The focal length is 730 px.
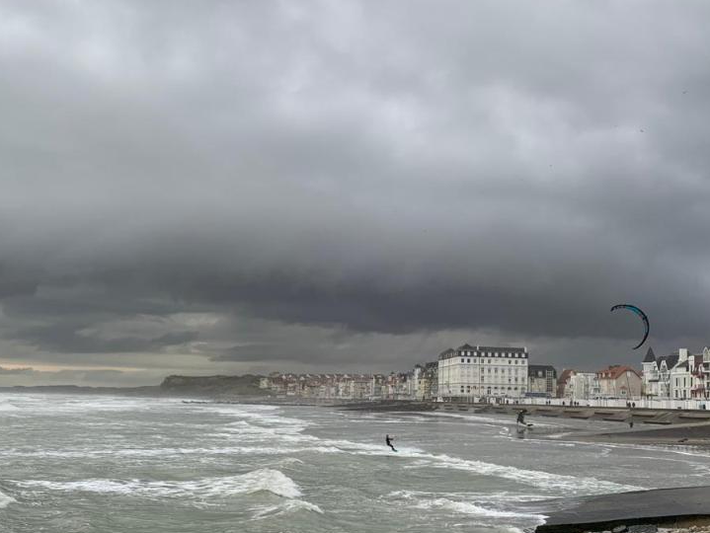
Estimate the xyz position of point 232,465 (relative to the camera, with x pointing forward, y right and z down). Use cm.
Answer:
(2845, -488, 798)

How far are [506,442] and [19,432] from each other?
102ft

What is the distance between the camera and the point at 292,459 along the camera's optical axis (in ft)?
101

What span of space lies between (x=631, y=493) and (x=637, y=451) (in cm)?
2068

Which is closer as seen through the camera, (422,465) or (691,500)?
(691,500)

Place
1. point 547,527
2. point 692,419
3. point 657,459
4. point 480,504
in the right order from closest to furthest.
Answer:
point 547,527 < point 480,504 < point 657,459 < point 692,419

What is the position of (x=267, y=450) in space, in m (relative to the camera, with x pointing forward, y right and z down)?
(36.04, -4.43, 9.35)

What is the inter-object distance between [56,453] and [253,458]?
9.16m

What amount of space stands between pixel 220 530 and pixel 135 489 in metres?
7.10

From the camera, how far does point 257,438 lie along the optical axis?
45371mm

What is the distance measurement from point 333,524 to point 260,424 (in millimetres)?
50726

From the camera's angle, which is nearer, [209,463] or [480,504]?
[480,504]

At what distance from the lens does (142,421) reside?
6607 cm

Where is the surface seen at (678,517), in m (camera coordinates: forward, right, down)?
(15.63, 7.19, 5.60)

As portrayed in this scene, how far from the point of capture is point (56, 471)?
2591 cm

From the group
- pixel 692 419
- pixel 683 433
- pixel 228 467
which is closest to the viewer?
pixel 228 467

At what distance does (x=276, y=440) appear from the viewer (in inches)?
1706

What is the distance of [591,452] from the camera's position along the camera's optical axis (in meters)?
37.8

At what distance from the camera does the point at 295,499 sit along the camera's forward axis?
19.1 m

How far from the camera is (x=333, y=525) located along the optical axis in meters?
16.0

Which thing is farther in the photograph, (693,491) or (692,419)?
(692,419)

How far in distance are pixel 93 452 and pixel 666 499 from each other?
83.7 ft

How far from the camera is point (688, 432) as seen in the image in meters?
50.8
